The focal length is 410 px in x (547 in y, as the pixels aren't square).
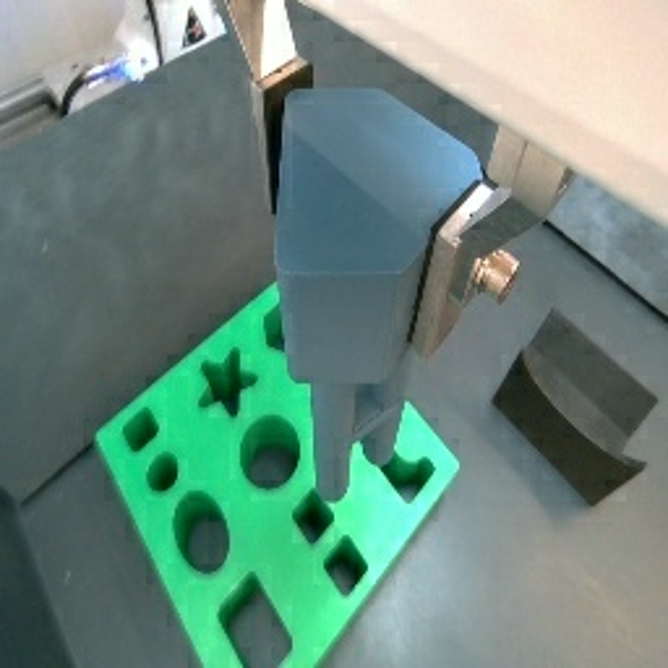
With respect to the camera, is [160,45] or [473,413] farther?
[160,45]

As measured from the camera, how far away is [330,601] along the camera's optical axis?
30.5 cm

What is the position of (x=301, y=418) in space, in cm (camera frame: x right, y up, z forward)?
(-2.2, -5.5, 36.9)

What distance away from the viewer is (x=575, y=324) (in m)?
0.490

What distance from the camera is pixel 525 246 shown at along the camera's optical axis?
1.787 ft

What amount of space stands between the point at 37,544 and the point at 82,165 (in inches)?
10.05

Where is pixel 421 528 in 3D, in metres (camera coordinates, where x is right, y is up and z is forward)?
(0.089, -0.134, 0.381)

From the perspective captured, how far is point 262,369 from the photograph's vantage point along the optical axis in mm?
391

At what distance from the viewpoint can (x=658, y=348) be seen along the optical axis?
47.8 cm

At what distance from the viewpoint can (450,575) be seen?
36.4 cm

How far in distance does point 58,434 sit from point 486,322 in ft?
1.513

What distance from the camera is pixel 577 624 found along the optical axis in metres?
0.350

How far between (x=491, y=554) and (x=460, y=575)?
3.4 cm

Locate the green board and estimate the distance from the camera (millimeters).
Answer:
(183, 457), 350 millimeters

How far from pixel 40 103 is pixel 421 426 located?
26.72 inches

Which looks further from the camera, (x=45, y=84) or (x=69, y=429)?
(x=45, y=84)

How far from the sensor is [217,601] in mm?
303

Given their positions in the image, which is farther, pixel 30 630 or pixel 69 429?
pixel 69 429
